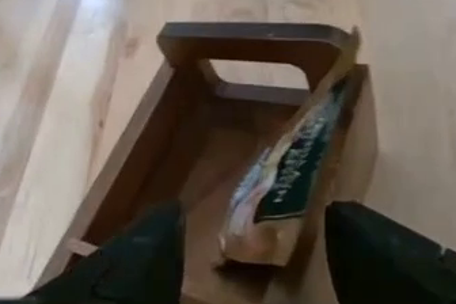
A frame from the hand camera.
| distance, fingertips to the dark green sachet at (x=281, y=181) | 1 cm |
